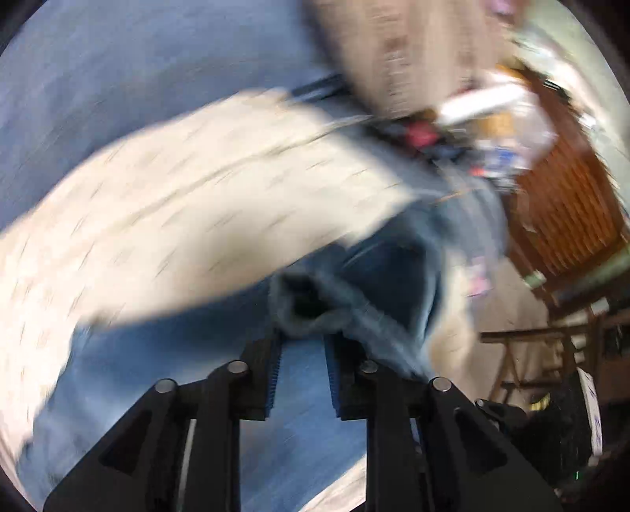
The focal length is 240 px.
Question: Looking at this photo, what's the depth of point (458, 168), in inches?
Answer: 15.6 in.

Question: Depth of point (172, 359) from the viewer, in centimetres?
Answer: Close to 14.6 cm.

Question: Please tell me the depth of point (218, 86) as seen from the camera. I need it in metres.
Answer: Approximately 0.278 m.

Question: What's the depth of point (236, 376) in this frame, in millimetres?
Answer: Somewhere near 74 mm.

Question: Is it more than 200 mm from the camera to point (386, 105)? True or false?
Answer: True.

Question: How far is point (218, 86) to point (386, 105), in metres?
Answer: About 0.282 m, straight-line.

